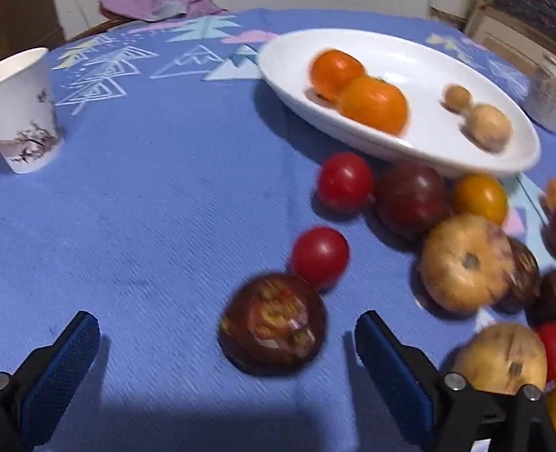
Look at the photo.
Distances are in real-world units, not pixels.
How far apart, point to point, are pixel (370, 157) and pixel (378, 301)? 0.104 m
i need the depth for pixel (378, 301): 0.140 m
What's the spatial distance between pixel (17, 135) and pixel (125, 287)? 0.147 m
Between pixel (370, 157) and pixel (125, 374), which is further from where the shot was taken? pixel (370, 157)
